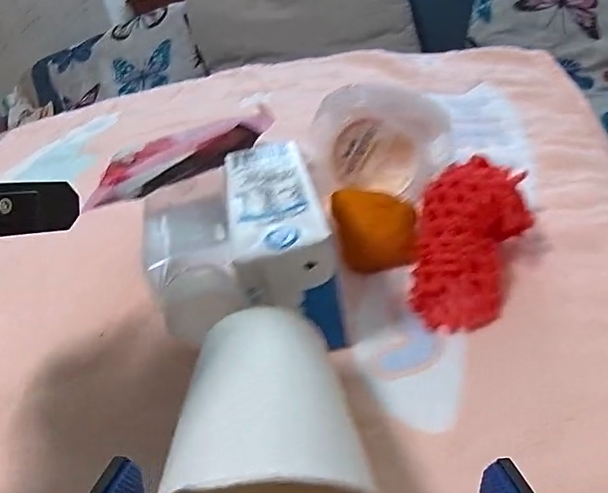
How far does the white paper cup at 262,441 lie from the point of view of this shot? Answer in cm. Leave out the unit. 12.8
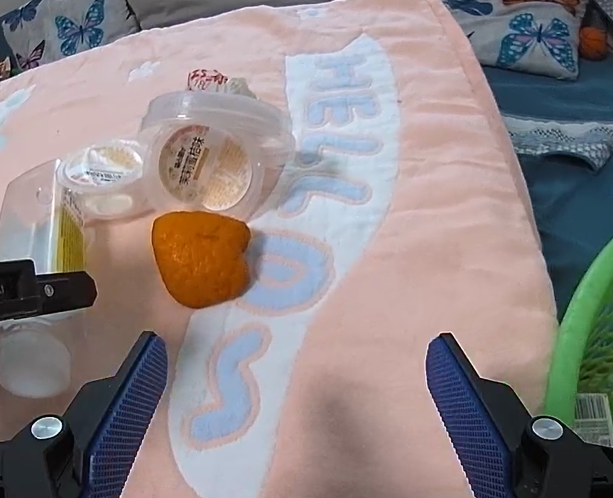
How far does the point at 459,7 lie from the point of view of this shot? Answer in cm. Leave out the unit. 91.1
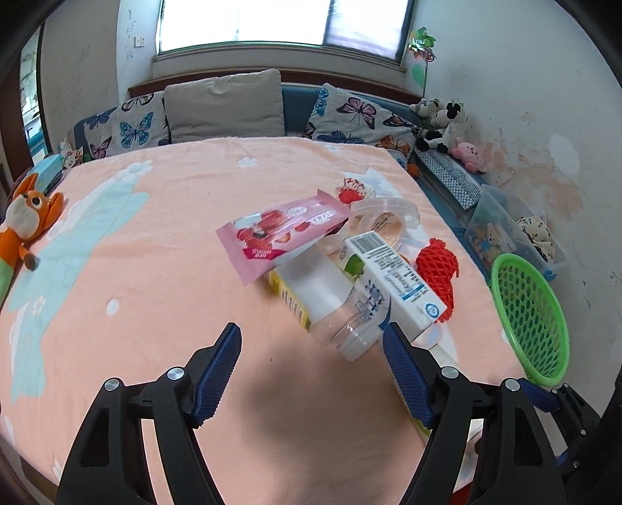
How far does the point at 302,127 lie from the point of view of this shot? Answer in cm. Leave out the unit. 111.3
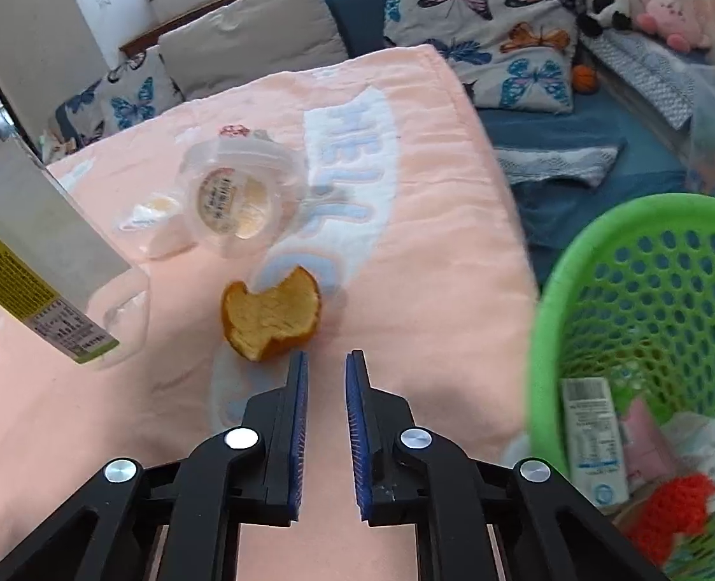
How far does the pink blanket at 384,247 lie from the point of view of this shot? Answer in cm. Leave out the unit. 24.3
